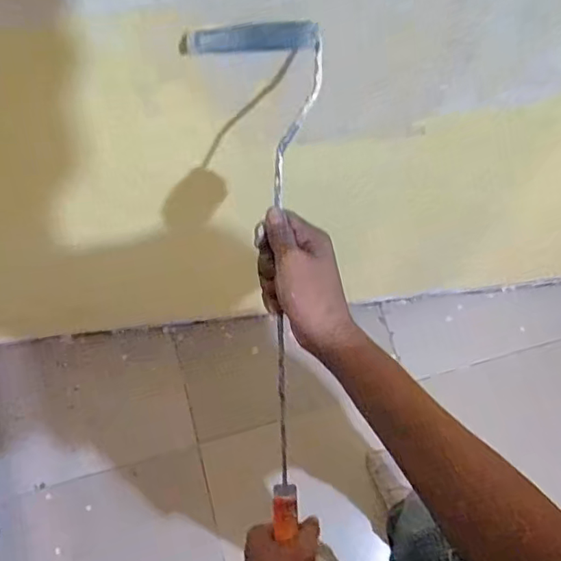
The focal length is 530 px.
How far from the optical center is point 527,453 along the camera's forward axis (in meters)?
1.607

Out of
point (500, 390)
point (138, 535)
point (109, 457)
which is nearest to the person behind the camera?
point (138, 535)

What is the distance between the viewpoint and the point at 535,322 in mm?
1521

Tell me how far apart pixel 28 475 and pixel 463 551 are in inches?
53.29

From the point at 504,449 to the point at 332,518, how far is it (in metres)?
0.634

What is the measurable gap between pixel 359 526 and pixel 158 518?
510mm

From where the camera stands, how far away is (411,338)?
1527 mm

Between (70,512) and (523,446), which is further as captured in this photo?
(523,446)

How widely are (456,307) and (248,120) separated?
1069 millimetres

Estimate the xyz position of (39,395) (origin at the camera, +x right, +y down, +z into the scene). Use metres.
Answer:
(-0.681, 0.325, 1.499)

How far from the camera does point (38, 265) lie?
1418 mm

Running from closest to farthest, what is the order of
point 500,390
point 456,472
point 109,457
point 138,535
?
point 456,472 → point 138,535 → point 109,457 → point 500,390

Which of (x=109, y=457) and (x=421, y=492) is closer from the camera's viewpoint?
(x=421, y=492)

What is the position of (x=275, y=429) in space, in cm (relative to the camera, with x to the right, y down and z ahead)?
(-1.5, 40.1, 142.4)

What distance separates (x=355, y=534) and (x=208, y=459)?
0.430 m

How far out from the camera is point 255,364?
144.6 centimetres

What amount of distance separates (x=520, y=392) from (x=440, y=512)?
4.378 feet

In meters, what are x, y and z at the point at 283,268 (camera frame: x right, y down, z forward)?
(0.002, -0.009, 0.431)

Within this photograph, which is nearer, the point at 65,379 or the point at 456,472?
the point at 456,472

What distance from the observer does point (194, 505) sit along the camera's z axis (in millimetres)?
1432

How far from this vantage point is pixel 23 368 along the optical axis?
150.4 centimetres

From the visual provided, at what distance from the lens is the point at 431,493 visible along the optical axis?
0.414m

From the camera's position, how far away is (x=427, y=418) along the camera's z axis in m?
0.419
